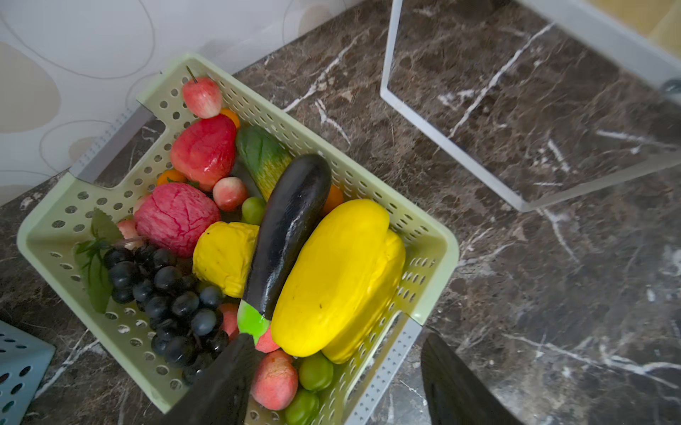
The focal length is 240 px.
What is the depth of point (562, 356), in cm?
22.8
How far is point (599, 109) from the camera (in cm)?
27.6
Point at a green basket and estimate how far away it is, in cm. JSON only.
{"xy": [55, 226], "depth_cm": 20.6}
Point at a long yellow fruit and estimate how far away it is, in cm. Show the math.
Position in the image: (325, 287)
Edge pixels: (296, 260), (365, 294)
Span in pixels = sqrt((365 - 296)^2 + (294 - 260)^2) = 77 px
True span: about 5.5 cm
Distance from the camera = focal length * true span / span in pixels = 240 * 5.5 / 77 = 17.1 cm
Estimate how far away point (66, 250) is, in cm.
21.2
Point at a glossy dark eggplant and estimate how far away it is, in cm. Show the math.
Position in the image: (296, 201)
Edge pixels: (262, 222), (304, 242)
Span in pixels = sqrt((304 - 262)^2 + (242 - 222)^2) = 47 px
True span: about 3.6 cm
Distance from the camera = focal length * true span / span in pixels = 240 * 3.6 / 47 = 18.4 cm
